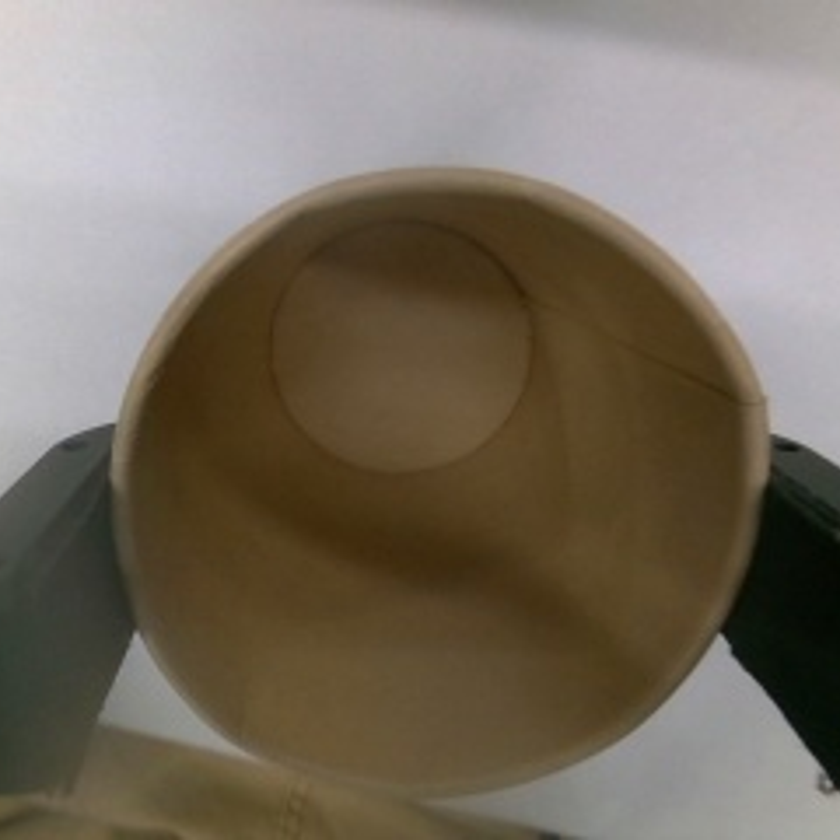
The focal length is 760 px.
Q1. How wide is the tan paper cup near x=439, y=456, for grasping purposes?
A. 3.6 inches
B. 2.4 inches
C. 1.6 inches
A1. B

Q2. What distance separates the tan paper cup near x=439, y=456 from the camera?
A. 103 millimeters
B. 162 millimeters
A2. B

